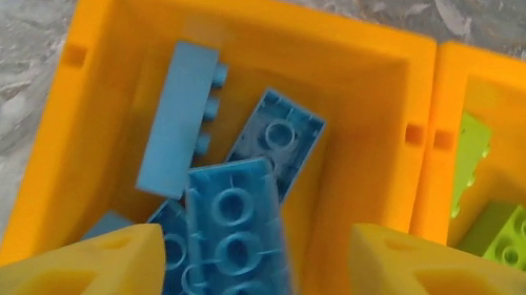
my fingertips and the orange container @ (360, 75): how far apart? Approximately 0.10 m.
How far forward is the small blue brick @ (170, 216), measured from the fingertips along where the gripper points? Approximately 0.06 m.
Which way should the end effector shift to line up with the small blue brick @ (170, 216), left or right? Left.
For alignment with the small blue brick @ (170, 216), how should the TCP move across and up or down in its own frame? Left: 0.03 m, then down: 0.05 m.
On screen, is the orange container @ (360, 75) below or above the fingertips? Above.
